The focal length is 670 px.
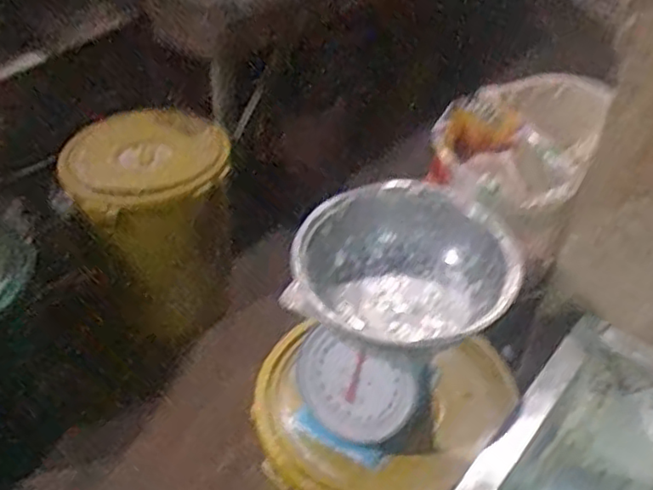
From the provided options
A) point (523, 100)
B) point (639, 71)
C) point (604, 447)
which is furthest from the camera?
point (523, 100)

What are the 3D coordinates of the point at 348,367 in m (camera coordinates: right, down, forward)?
(0.035, 0.198, 1.074)

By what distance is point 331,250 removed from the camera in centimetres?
98.6

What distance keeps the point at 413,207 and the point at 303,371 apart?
0.33m

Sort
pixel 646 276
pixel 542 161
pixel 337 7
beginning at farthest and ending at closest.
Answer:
1. pixel 337 7
2. pixel 542 161
3. pixel 646 276

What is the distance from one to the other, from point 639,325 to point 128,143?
3.833 ft

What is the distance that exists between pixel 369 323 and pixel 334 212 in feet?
0.55

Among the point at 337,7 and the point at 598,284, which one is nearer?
the point at 598,284

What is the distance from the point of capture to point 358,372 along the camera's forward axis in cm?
106.5

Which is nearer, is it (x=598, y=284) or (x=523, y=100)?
(x=598, y=284)

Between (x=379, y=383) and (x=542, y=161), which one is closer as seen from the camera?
(x=379, y=383)

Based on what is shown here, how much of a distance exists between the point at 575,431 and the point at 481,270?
28.8 centimetres

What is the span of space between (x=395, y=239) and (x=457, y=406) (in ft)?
1.15

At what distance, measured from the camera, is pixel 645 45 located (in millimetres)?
760

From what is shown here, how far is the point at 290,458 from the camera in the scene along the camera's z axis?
1.04 m

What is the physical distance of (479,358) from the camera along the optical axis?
3.875ft

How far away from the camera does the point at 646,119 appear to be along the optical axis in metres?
0.80

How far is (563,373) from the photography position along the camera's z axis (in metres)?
0.89

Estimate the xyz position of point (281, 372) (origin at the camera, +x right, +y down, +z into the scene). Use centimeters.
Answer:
(-8.0, 22.3, 116.9)

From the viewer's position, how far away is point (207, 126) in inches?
65.52

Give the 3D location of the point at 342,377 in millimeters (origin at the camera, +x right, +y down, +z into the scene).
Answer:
(25, 215, 1084)

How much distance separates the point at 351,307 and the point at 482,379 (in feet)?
1.18

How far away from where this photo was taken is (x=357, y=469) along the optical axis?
103.9 centimetres
